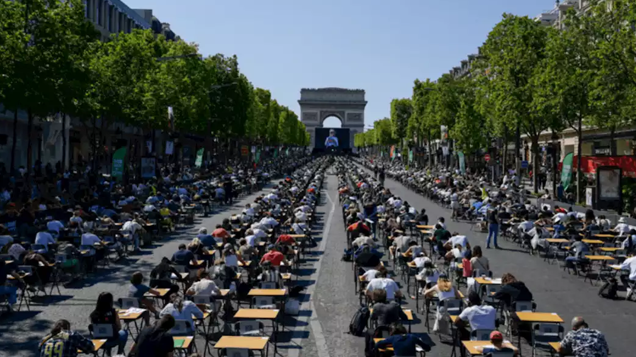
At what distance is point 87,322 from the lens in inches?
554

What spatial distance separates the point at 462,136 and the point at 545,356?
56.8 m

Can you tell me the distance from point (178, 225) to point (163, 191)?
25.1 feet

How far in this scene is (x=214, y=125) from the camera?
77717mm

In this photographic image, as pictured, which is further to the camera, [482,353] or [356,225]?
[356,225]

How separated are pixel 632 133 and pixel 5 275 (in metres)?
54.3

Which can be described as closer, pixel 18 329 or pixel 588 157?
pixel 18 329

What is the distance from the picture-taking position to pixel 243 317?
11382 mm

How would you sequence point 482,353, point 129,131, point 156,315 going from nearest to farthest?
point 482,353, point 156,315, point 129,131

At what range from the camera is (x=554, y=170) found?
4242cm

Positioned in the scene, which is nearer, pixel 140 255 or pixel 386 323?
pixel 386 323

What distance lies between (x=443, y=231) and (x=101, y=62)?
29656 millimetres

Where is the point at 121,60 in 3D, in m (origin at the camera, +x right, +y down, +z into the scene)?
(-13.15, -7.91, 43.75)

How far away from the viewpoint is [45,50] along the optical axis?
31336mm

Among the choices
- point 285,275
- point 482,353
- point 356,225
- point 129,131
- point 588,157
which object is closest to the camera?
point 482,353

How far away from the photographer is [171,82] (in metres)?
52.4

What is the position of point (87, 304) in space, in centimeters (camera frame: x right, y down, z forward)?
(-554, 303, 1578)

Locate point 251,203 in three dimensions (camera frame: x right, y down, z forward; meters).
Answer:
(-4.58, 1.71, 44.52)

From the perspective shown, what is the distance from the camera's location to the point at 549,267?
69.6ft

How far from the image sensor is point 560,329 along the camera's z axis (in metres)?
10.8

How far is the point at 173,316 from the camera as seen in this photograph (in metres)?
10.3

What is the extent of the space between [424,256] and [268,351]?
6.61m

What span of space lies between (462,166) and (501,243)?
3033 cm
